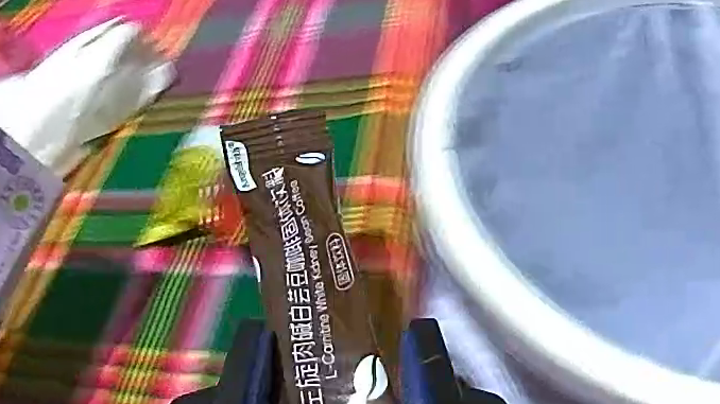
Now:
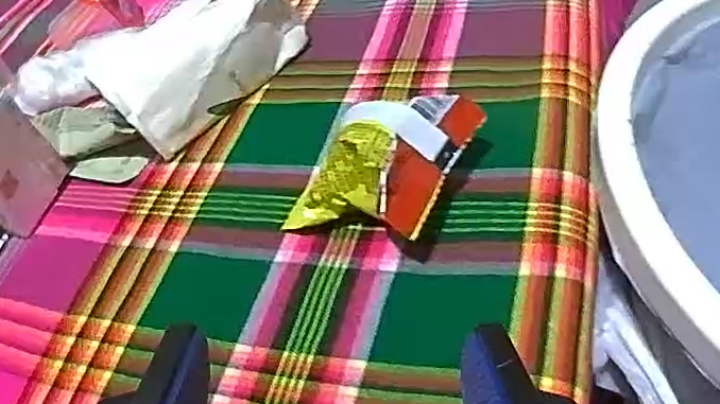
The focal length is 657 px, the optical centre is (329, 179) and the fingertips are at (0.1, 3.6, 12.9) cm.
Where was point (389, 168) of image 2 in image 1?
[212, 187]
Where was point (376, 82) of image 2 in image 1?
[230, 109]
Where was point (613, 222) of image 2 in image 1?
[430, 220]
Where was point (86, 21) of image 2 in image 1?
out of view
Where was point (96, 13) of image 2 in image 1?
out of view
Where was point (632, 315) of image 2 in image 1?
[461, 304]
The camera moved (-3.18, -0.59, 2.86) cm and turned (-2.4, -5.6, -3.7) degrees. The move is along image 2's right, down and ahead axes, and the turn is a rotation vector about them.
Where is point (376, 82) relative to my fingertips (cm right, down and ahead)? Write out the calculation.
In image 1: (230, 109)
Lens distortion: small
Corrected for the turn = (230, 109) rotated by (2.4, 5.6, 3.7) degrees = (300, 78)
Parallax in x = 300 - 376 = -76 px
Pixels from centre = 300 - 329 = -29 px
Depth = (focal length · move right - pixels from centre · move ahead) / parallax = (657 · (-3.18) - (-29) · 2.86) / (-76) = (-2089.26 - (-82.94)) / (-76) = -2006.32 / (-76) = 26.4 cm
Right of the camera = (x - centre x) · depth / focal length = (376 - 329) · 26.4 / 657 = 1.9 cm
Down from the camera = (y - centre y) · depth / focal length = (82 - 179) · 26.4 / 657 = -3.9 cm
Offset = (right, down, depth) - fingertips = (1.9, -3.9, 26.4) - (0.1, 3.6, 12.9) = (1.8, -7.5, 13.5) cm
Between the fingers? no
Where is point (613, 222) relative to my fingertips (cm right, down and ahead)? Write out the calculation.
In image 1: (430, 220)
Lens distortion: too large to triangulate
Estimated depth ≈ 18.1 cm
Right of the camera ≈ 8.4 cm
Down from the camera ≈ 1.3 cm
Offset = (right, down, depth) - fingertips = (8.4, 1.3, 18.1) - (0.1, 3.6, 12.9) = (8.3, -2.3, 5.2) cm
Between the fingers? no
